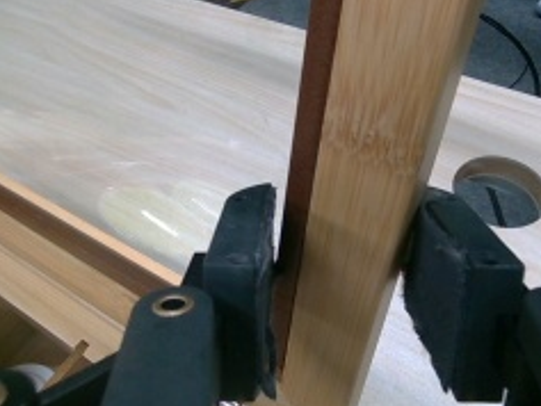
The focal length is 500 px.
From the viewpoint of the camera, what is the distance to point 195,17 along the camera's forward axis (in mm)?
399

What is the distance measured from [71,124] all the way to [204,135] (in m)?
0.092

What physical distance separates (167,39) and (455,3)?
1.148 ft

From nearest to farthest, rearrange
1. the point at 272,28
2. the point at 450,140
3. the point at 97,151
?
the point at 450,140
the point at 97,151
the point at 272,28

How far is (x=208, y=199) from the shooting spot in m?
0.282

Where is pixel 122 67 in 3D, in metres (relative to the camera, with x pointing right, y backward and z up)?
(-0.108, -0.366, 0.100)

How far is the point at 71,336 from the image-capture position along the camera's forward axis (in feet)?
0.515

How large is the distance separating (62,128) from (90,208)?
77 mm

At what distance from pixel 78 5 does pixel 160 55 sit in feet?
0.381

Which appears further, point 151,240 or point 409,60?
point 151,240

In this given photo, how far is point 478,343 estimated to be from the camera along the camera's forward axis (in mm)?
73

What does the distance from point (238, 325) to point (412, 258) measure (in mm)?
35

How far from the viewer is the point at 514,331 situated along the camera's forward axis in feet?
0.229

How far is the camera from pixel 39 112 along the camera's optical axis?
0.344 meters

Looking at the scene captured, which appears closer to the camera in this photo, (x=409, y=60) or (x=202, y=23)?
(x=409, y=60)

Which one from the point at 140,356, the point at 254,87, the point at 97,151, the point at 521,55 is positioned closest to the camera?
the point at 140,356

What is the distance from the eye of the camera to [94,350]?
0.150 meters

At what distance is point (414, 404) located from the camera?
204mm

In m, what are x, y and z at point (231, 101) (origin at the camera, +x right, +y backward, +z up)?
(-0.025, -0.331, 0.068)

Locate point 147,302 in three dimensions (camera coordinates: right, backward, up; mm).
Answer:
(-17, -70, -14)

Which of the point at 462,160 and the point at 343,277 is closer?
the point at 343,277

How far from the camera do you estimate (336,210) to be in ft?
0.279

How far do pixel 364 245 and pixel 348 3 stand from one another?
0.129 ft
